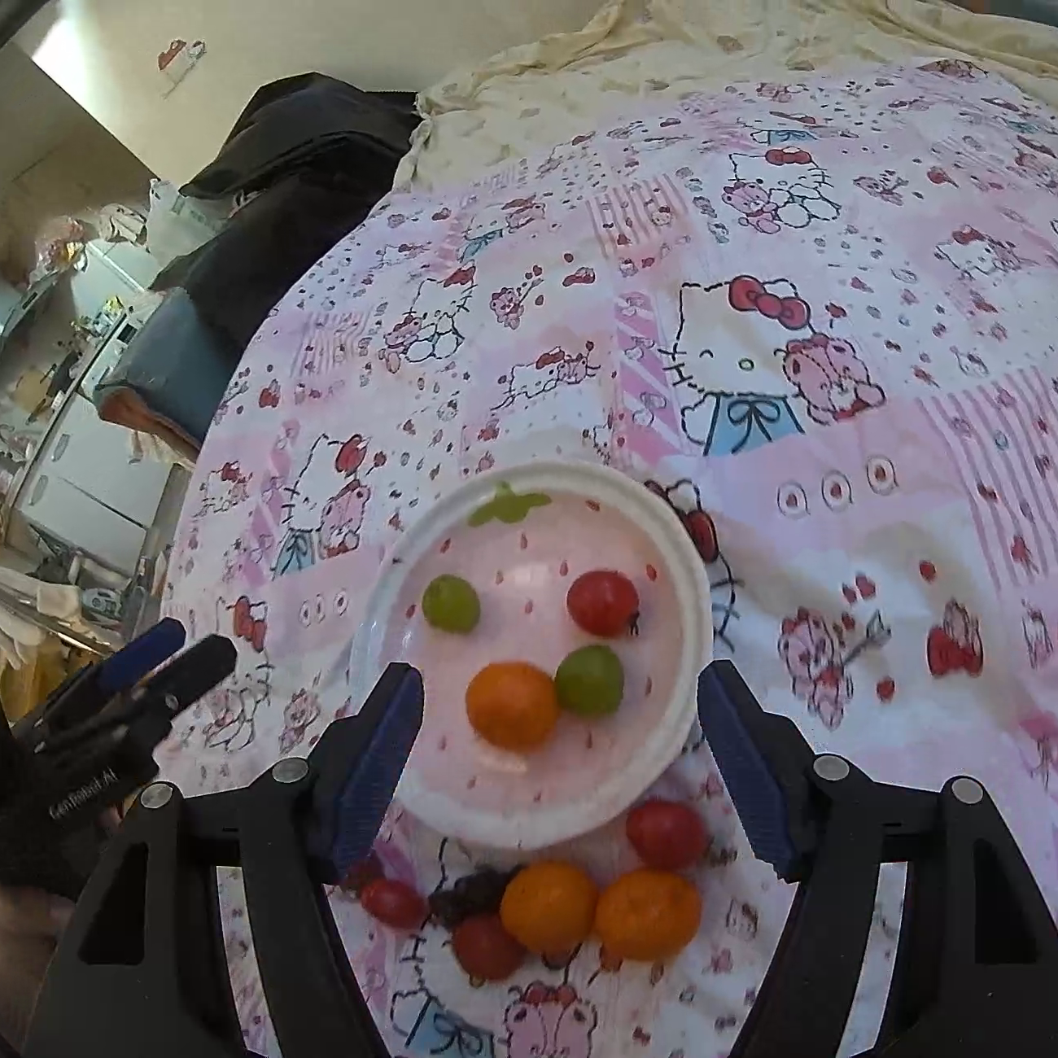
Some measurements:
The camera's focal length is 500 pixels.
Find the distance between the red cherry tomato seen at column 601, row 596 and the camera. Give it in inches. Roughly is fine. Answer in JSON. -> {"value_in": 9}
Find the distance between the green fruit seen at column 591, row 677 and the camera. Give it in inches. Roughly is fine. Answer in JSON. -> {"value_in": 8}
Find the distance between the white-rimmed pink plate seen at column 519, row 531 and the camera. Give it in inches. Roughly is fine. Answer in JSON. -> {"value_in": 11}
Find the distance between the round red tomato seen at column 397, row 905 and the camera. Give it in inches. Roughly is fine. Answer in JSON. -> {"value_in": 8}
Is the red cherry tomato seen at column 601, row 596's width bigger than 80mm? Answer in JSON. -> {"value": false}
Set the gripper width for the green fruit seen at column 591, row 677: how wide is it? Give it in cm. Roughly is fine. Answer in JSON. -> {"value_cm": 3}
